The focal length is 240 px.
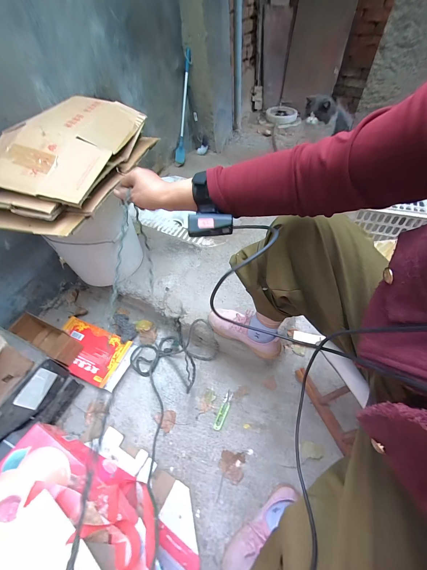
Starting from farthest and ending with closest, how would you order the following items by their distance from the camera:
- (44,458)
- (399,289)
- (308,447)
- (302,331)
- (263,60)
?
(263,60)
(302,331)
(308,447)
(44,458)
(399,289)

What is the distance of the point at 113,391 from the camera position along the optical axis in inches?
31.97

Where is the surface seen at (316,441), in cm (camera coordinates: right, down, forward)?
(29.8, 45.1, 69.4)

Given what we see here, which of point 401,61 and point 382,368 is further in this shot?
point 401,61

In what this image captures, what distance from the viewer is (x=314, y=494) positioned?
0.358 meters

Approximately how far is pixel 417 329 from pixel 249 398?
0.647m

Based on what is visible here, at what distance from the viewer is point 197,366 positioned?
841 mm

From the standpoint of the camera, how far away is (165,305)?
33.88 inches

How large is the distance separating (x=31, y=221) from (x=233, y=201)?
1.672 ft

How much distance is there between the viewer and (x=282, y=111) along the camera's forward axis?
6.816 feet

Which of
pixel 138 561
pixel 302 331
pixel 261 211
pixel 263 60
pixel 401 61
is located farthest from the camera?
pixel 263 60

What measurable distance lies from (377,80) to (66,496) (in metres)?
1.716

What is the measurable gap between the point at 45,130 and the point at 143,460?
0.917 meters

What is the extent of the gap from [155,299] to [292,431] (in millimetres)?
611

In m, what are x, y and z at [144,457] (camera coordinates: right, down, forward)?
(-0.201, 0.499, 0.697)

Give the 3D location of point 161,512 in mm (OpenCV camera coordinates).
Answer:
(-136, 593, 626)

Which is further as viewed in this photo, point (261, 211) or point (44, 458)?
point (44, 458)

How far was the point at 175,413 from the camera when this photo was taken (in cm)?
76.3

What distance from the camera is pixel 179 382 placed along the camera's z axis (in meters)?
0.818

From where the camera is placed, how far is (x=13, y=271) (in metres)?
0.897

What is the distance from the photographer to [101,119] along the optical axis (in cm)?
66.9

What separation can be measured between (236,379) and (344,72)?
269.4cm

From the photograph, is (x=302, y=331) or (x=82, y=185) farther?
(x=302, y=331)
